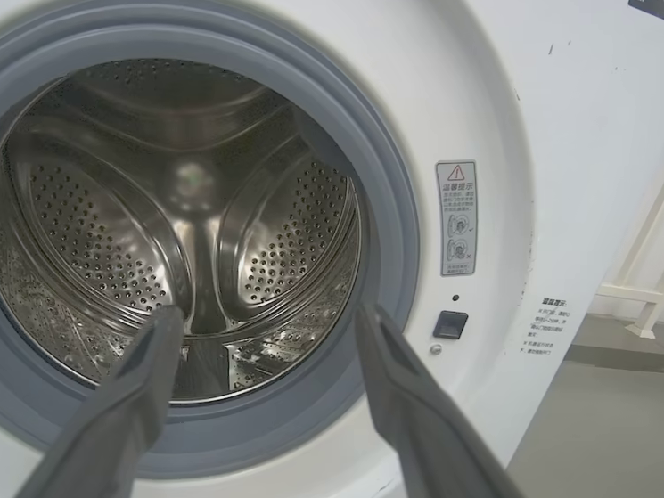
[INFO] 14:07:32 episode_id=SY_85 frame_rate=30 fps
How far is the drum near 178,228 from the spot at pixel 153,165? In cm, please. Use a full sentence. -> The straight-line distance between the drum near 178,228 and the spot at pixel 153,165 is 10.0 cm.
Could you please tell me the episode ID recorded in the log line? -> The episode ID is SY_85.
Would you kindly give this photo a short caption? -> Gripper facing an open washing machine
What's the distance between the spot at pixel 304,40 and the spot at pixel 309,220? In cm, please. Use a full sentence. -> distance from the spot at pixel 304,40 to the spot at pixel 309,220 is roughly 39.9 cm
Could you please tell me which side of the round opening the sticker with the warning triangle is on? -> The right side
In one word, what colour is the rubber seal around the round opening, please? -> Gray
